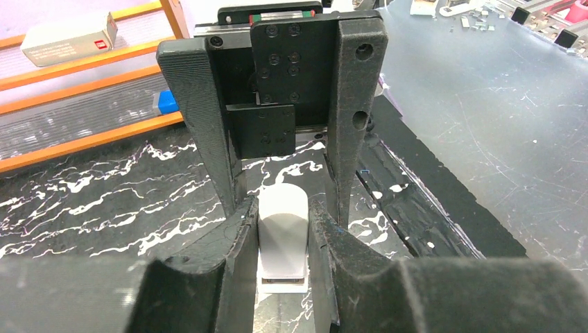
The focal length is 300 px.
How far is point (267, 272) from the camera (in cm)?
13.8
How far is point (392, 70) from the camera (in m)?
0.585
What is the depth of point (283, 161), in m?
0.479
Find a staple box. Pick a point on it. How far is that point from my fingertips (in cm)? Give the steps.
Where the fingertips would meet: at (283, 205), depth: about 14.9 cm
Staple box: at (74, 38), depth: about 40.7 cm
Ahead = object depth - fingertip depth = 40.7 - 14.9 = 25.8 cm
Right of the fingertips: about -29.2 cm
Down from the fingertips: about -19.8 cm
Distance = sqrt(ahead^2 + right^2 + down^2) = sqrt(25.8^2 + (-29.2)^2 + (-19.8)^2) = 43.7 cm
